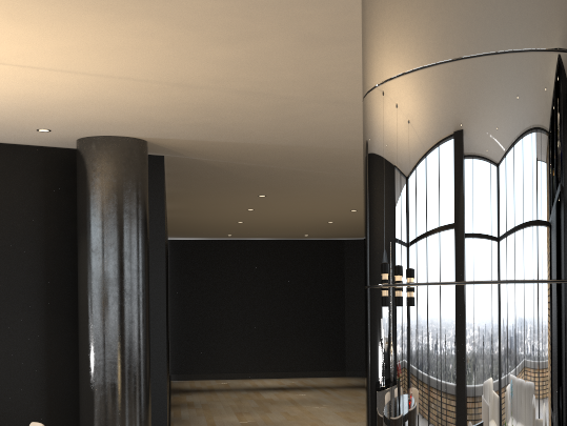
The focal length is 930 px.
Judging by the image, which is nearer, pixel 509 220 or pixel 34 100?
pixel 509 220

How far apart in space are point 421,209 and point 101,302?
4.89 meters

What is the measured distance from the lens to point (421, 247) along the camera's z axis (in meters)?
2.55

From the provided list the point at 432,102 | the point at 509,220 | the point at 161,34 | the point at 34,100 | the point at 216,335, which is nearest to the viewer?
the point at 509,220

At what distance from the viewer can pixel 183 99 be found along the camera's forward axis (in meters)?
5.98

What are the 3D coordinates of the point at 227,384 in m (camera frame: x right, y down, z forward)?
(-1.02, 3.13, 16.77)

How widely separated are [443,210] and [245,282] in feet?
51.5

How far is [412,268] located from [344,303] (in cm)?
1583

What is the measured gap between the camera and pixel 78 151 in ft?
24.0

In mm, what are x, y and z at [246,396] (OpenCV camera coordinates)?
(-587, 2902, 14554)

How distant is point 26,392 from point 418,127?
5589 mm

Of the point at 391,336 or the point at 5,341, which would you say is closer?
the point at 391,336

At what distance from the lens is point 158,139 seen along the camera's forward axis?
24.2ft

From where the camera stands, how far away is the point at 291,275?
18.2 meters

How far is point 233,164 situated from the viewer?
8.67 m

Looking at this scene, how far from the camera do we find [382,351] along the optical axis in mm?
2700

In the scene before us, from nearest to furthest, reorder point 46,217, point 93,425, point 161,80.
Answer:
point 161,80 < point 93,425 < point 46,217

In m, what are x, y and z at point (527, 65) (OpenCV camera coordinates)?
(0.63, -0.38, 2.42)

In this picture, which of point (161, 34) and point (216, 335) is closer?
point (161, 34)

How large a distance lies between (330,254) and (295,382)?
2.77 metres

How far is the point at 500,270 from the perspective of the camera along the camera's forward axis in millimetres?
2389

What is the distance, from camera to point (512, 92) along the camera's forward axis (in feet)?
7.94

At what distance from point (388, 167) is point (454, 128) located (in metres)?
0.27
